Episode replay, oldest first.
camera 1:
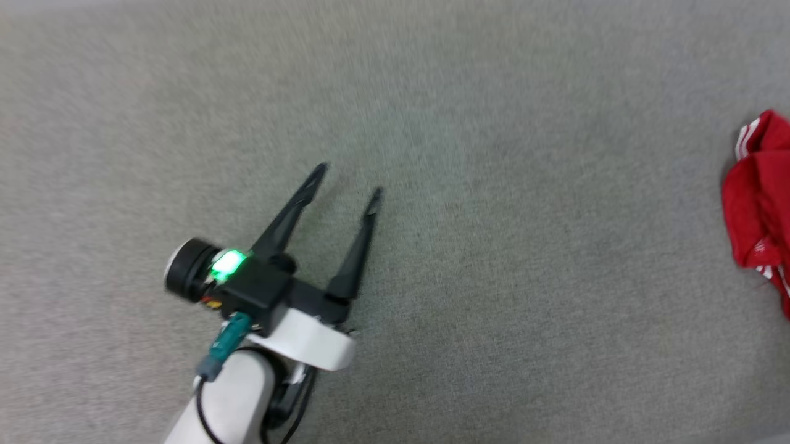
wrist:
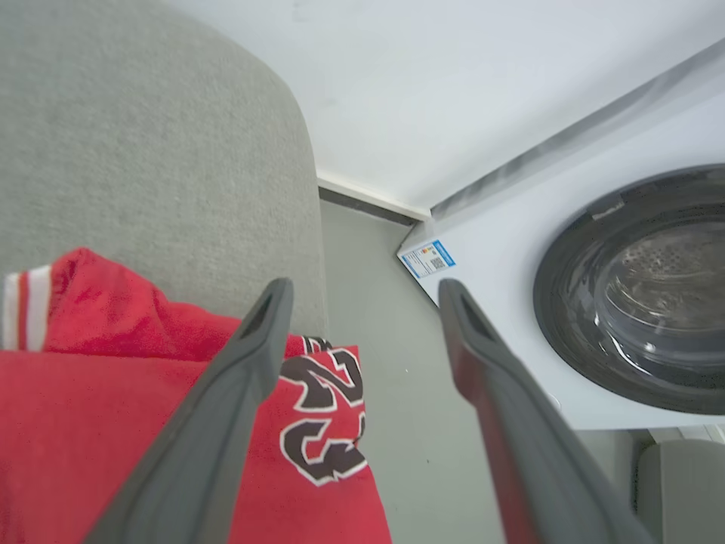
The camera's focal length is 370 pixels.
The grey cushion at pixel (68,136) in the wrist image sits 0.189 meters from the camera.
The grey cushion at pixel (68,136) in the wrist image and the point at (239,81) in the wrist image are 0.151 meters apart.
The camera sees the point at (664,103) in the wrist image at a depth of 0.497 meters.
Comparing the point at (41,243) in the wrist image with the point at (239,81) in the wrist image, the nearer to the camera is the point at (41,243) in the wrist image.
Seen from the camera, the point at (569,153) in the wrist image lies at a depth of 0.592 meters.
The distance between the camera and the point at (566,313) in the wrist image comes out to 0.674 meters.
